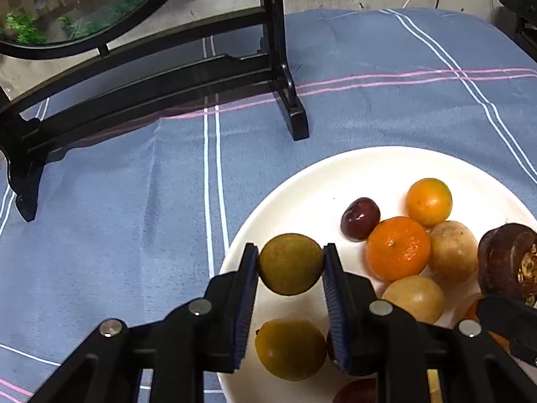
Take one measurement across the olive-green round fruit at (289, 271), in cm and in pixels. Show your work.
Physical span ≈ 2.5 cm
Edges: (286, 296), (295, 233)
Apparent span = √((295 - 286)² + (296 - 233)²) = 64 px
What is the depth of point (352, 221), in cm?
20.1
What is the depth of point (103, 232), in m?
0.23
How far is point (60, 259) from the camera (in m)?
0.22
